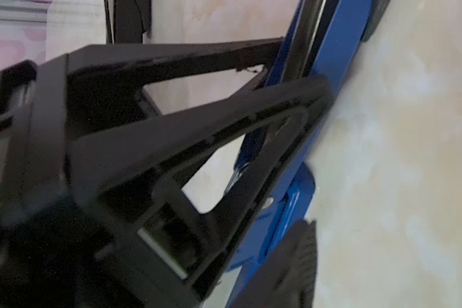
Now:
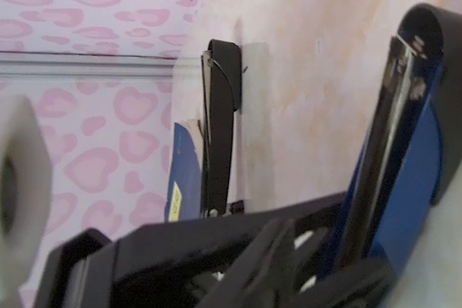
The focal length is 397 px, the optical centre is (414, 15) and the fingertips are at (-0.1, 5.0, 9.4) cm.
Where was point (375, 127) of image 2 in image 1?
out of view
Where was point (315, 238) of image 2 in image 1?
[255, 79]
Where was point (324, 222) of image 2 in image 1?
[265, 61]
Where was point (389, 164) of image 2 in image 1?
out of view
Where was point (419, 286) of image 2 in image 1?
[353, 124]
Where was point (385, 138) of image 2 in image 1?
out of view
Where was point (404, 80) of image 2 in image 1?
out of view
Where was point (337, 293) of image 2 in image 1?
[283, 94]
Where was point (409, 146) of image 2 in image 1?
out of view
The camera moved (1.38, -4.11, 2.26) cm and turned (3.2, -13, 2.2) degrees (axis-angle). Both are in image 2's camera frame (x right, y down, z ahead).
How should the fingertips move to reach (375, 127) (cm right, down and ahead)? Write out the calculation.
Same point in image 1: out of view, so can't triangulate
Depth ≈ 13.1 cm
Right of the camera ≈ -1.3 cm
Down from the camera ≈ 3.5 cm
From the fingertips = (right, down, depth) − fingertips = (-1.3, 3.5, 13.1) − (-0.1, 5.0, 9.4) = (-1.2, -1.5, 3.7) cm
Is that point where the fingertips would close? no
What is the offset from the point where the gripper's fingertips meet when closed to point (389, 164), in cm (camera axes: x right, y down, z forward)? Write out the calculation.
Same point in image 1: out of view, so can't triangulate
Depth ≈ 12.7 cm
Right of the camera ≈ -0.8 cm
Down from the camera ≈ 4.5 cm
From the fingertips = (right, down, depth) − fingertips = (-0.8, 4.5, 12.7) − (-0.1, 5.0, 9.4) = (-0.7, -0.5, 3.3) cm
Is that point where the fingertips would close? no
